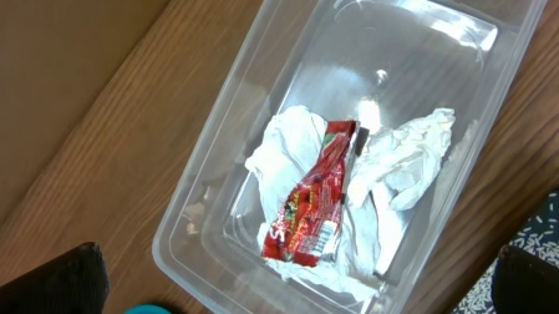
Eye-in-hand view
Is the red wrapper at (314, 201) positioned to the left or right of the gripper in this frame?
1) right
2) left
1
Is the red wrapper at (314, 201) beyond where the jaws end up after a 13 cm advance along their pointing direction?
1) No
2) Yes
2
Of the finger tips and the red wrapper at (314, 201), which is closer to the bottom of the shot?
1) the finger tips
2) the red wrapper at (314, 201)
1
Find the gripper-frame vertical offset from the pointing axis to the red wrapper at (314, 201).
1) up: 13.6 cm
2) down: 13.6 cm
2
